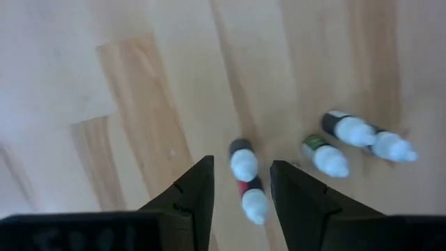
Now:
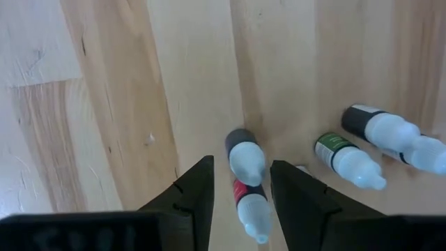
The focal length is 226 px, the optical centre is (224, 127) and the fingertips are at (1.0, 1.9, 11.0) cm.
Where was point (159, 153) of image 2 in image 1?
[179, 163]
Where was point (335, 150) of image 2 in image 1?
[314, 149]
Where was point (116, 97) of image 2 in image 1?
[143, 125]
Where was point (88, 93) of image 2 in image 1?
[123, 123]
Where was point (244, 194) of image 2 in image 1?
[246, 189]
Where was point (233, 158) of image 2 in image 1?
[234, 163]
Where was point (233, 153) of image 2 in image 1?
[233, 158]
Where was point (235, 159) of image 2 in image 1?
[235, 163]
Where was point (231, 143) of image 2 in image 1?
[231, 151]
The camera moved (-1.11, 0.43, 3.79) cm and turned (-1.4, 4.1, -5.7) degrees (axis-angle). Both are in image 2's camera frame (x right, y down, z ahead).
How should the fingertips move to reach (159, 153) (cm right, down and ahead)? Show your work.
Match in image 1: (179, 163)
Lens distortion: small
Corrected for the turn = (179, 163) rotated by (1.4, -4.1, 5.7) degrees = (159, 152)
Disparity in y = 152 - 153 = -1 px, too small to triangulate
Estimated depth ≈ 13.8 cm
Right of the camera = (x - centre x) * depth / focal length = (159 - 224) * 13.8 / 226 = -4.0 cm
Down from the camera = (y - centre y) * depth / focal length = (153 - 127) * 13.8 / 226 = 1.6 cm
From the fingertips = (right, down, depth) - fingertips = (-4.0, 1.6, 13.8) - (1.0, 1.9, 11.0) = (-5.0, -0.3, 2.8) cm
Between the fingers? no
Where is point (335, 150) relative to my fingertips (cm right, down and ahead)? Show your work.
Match in image 1: (314, 149)
Lens distortion: small
Corrected for the turn = (314, 149) rotated by (1.4, -4.1, 5.7) degrees = (293, 151)
Disparity in x = 293 - 335 = -42 px
Pixels from centre = 293 - 224 = 69 px
Depth = (focal length * move right - pixels from centre * move ahead) / disparity = (226 * (-1.11) - 69 * 3.79) / (-42) = (-250.86 - 261.51) / (-42) = -512.37 / (-42) = 12.2 cm
Right of the camera = (x - centre x) * depth / focal length = (335 - 224) * 12.2 / 226 = 6.0 cm
Down from the camera = (y - centre y) * depth / focal length = (150 - 127) * 12.2 / 226 = 1.2 cm
From the fingertips = (right, down, depth) - fingertips = (6.0, 1.2, 12.2) - (1.0, 1.9, 11.0) = (5.0, -0.7, 1.2) cm
Between the fingers? maybe
